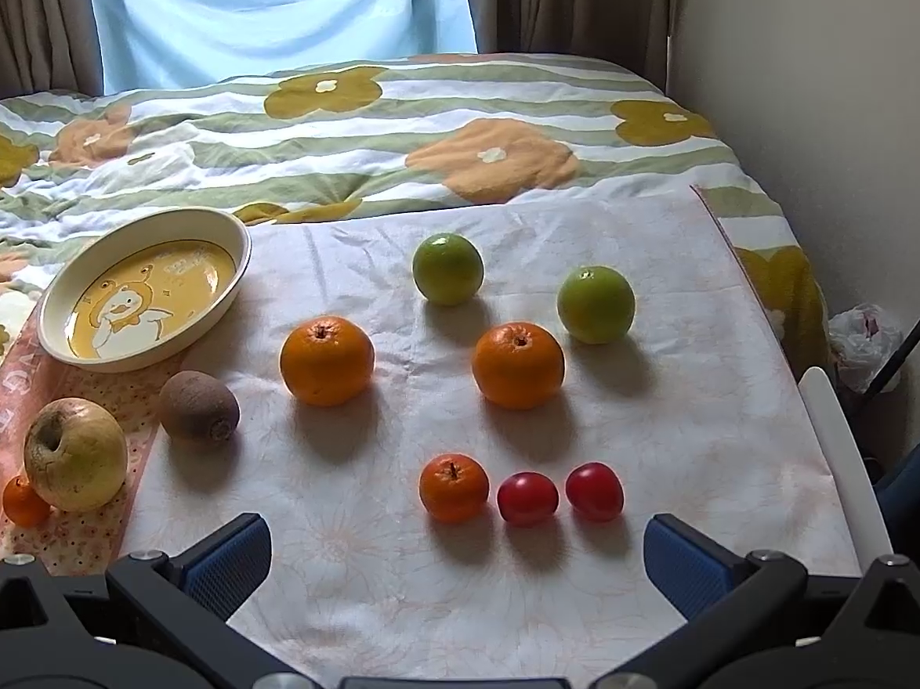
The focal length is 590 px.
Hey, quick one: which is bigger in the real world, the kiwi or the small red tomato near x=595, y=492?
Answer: kiwi
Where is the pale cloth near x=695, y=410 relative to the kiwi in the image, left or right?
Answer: right
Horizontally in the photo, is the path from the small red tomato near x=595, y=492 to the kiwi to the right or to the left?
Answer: left
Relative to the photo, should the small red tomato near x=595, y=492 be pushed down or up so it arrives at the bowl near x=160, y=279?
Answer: up
